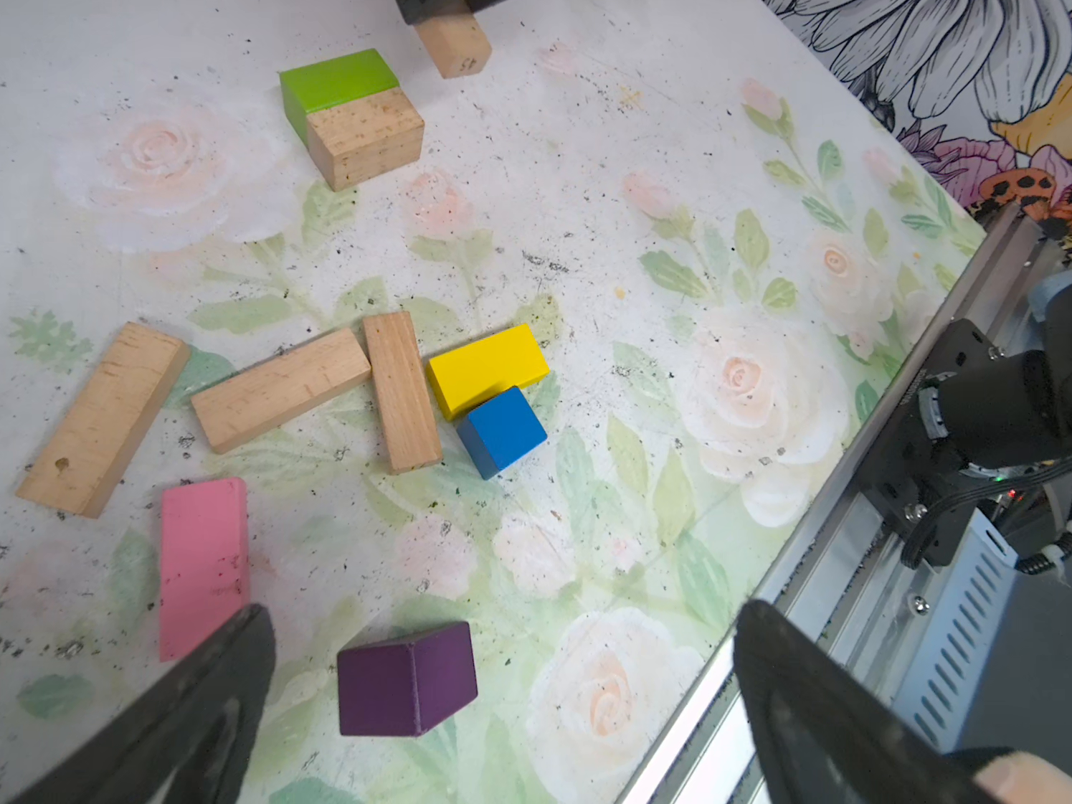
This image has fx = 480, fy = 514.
real length of the purple cube @ (406,678) (mm) ... 57
the purple cube @ (406,678)–the yellow block @ (485,367) distance (mm) ... 133
the pink block @ (202,561) depth estimate (mm) ... 192
closest between the blue cube @ (503,430) and the purple cube @ (406,678) ... purple cube
